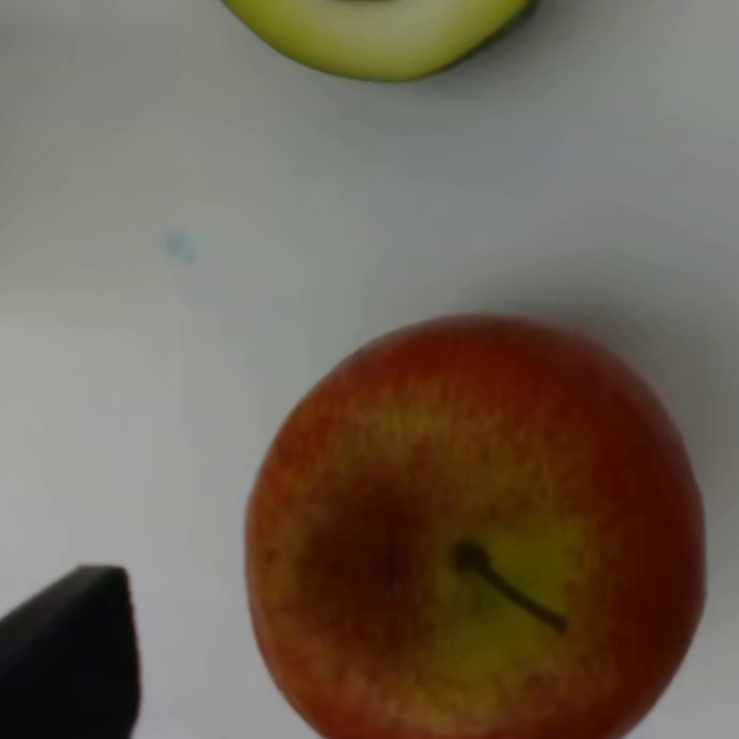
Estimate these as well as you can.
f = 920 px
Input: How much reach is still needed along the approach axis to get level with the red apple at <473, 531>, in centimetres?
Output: 2.3 centimetres.
